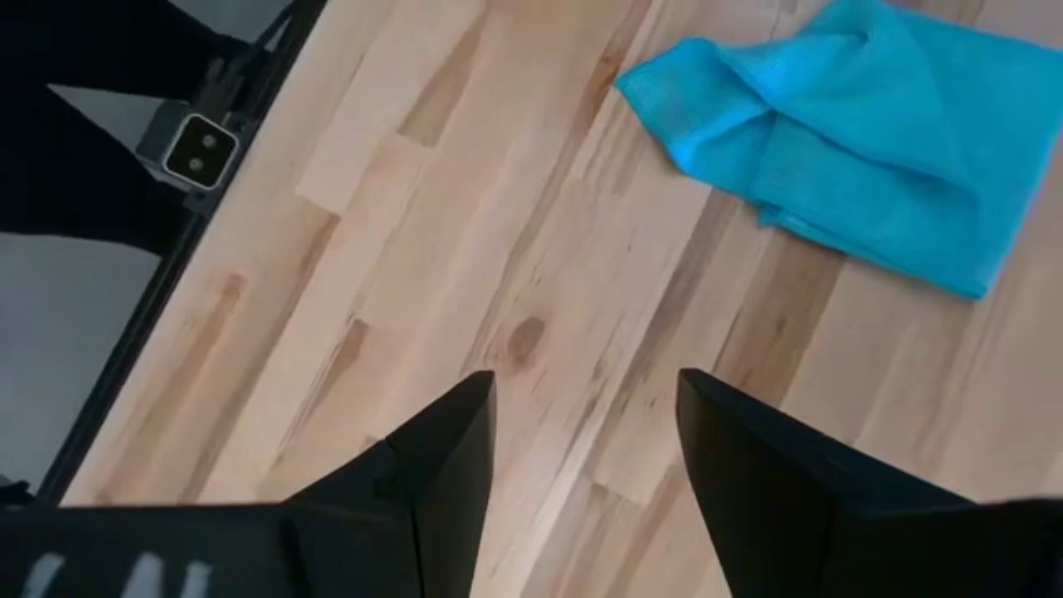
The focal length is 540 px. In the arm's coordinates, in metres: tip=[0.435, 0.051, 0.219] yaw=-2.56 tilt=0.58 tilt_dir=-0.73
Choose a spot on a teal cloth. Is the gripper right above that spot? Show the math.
Teal cloth: pixel (872, 123)
Going straight down, the gripper lands at: (619, 402)
Gap right in the image ≈ 0.146 m
Gap up in the image ≈ 0.155 m
Image right, in the arm's axes = (cos(yaw), sin(yaw)) = (cos(-2.56), sin(-2.56)) = (-0.836, -0.549)
Image up, in the arm's axes = (-sin(yaw), cos(yaw)) = (0.549, -0.836)
Move = gap right × image right + gap up × image up = 0.146 × (-0.836, -0.549) + 0.155 × (0.549, -0.836) = (-0.037, -0.210) m
Goal = tip + move = (0.435, 0.051) + (-0.037, -0.210) = (0.398, -0.159) m
Length of the move = √((-0.037)² + (-0.210)²) = 0.213 m
Lined up (within 0.02 m)? 0.213 ≥ 0.02, so no
